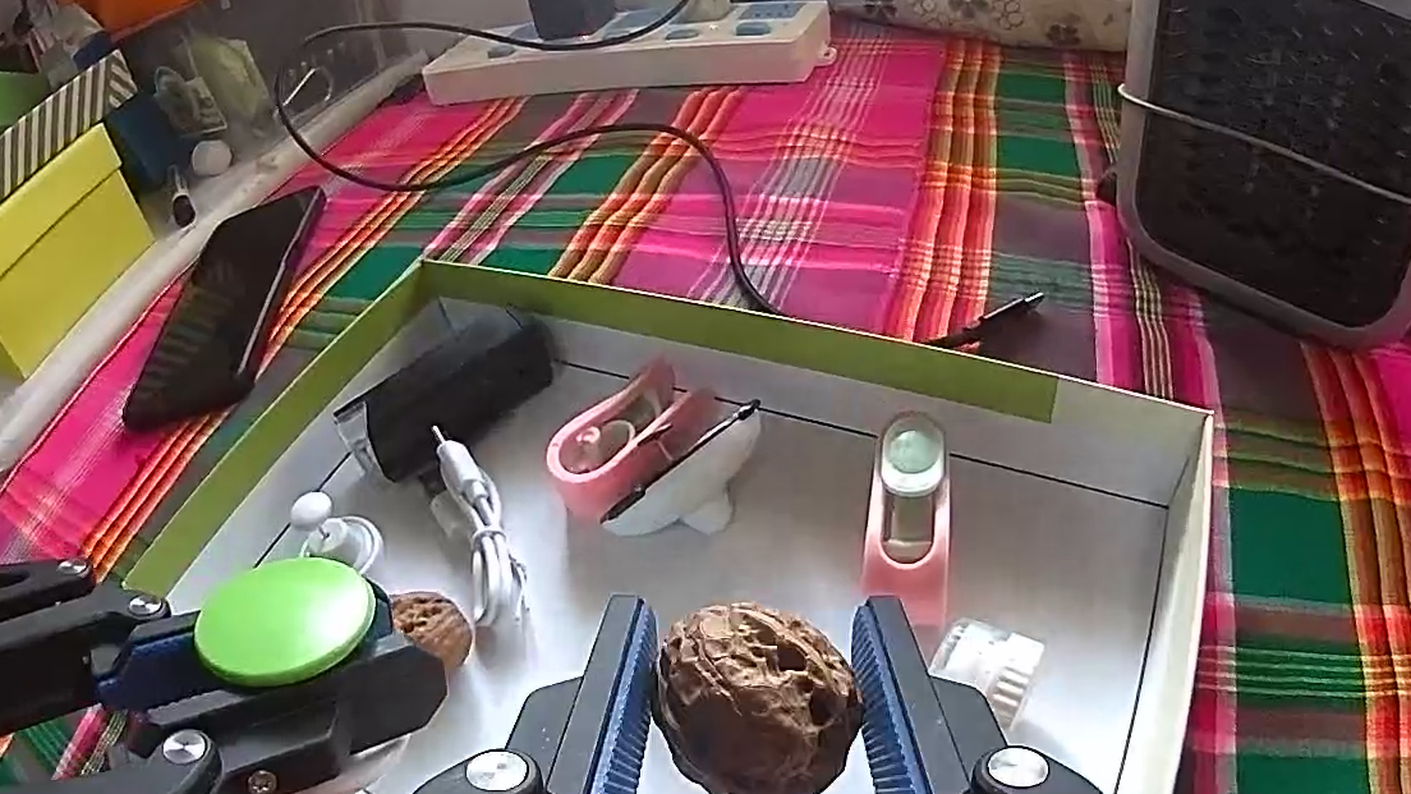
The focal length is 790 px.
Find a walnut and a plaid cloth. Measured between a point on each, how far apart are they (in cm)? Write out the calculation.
Walnut: pixel (762, 711), depth: about 9.7 cm
Plaid cloth: pixel (1373, 624), depth: about 14.5 cm
Gap in the image plane: about 15.5 cm
Depth gap = 14.5 - 9.7 = 4.8 cm
Straight-line distance = sqrt(gap in the image plane^2 + depth gap^2) = sqrt(15.5^2 + 4.8^2) = 16.2 cm
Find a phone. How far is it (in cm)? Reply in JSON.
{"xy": [208, 347], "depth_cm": 28.5}
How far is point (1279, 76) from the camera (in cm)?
16.7
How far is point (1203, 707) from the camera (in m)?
0.144
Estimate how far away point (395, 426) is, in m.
0.207
